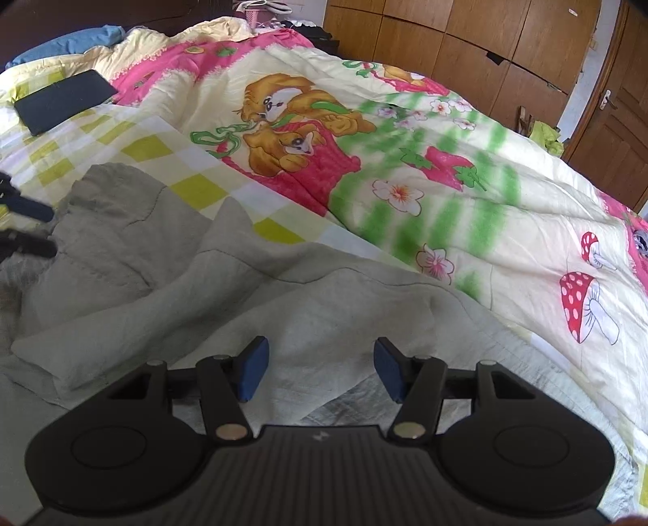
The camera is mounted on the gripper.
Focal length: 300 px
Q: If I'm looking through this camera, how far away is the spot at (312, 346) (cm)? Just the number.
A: 16.6
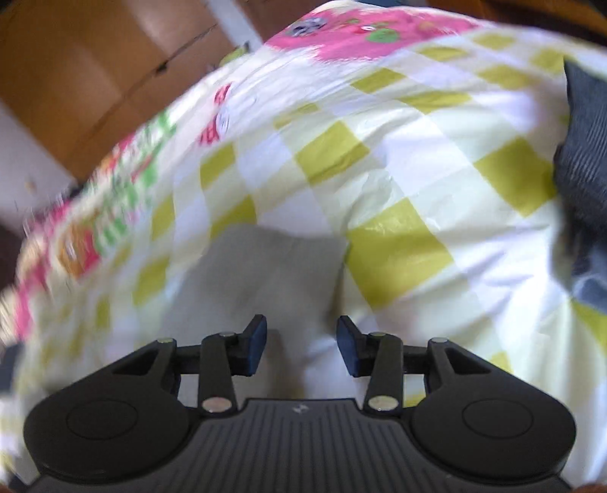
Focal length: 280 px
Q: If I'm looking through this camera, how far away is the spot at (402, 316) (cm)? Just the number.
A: 13.7
